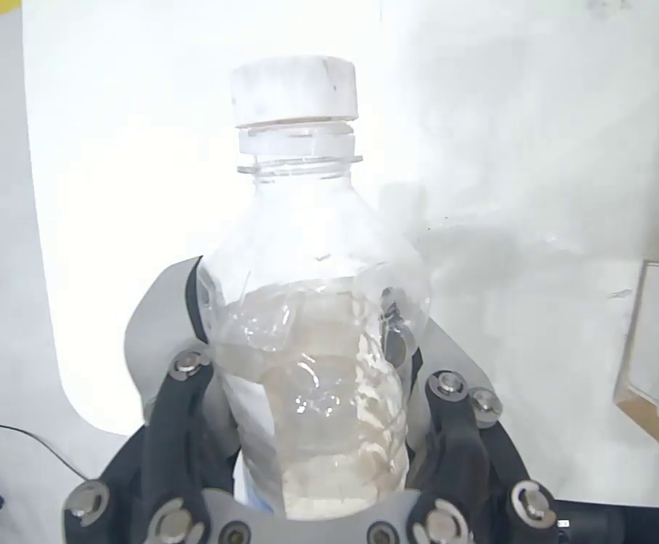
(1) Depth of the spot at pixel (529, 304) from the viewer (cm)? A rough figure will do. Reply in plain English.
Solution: In this image, the depth of the spot at pixel (529, 304) is roughly 22 cm.
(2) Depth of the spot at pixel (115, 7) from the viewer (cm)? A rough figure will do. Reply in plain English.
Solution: The camera depth at the spot at pixel (115, 7) is 24 cm.
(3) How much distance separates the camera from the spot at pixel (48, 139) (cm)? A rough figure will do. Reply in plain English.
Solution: The spot at pixel (48, 139) is at a depth of 27 cm.
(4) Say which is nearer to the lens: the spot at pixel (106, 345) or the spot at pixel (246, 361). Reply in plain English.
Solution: In this photo, of the spot at pixel (106, 345) and the spot at pixel (246, 361), the one closer to the camera is the spot at pixel (246, 361).
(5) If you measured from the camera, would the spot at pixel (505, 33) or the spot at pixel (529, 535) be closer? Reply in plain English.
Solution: The nearer to the camera, of the spot at pixel (505, 33) and the spot at pixel (529, 535), is the spot at pixel (529, 535).
